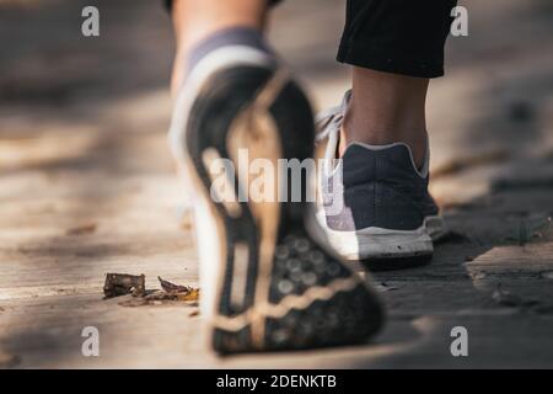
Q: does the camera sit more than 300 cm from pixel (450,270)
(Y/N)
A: N
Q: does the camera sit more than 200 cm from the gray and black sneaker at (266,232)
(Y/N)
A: N
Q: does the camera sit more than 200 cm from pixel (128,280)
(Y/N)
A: N
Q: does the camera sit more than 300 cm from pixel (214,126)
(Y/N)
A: N
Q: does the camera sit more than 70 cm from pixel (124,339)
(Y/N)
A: Y
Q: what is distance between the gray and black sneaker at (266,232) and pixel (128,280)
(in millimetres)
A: Somewhere around 301 mm.
